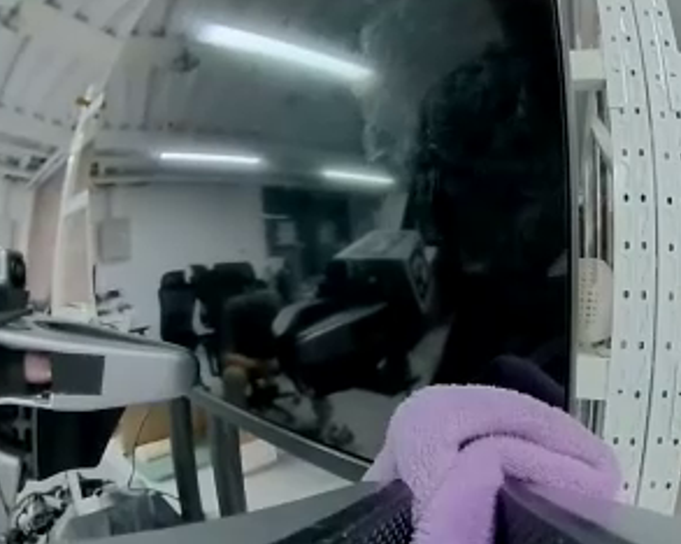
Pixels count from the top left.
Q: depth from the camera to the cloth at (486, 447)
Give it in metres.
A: About 0.087m.
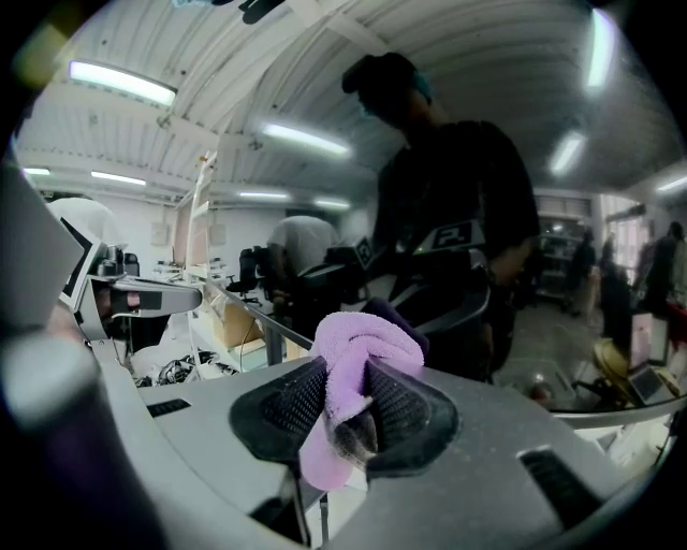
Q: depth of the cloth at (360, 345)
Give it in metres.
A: About 0.100m.
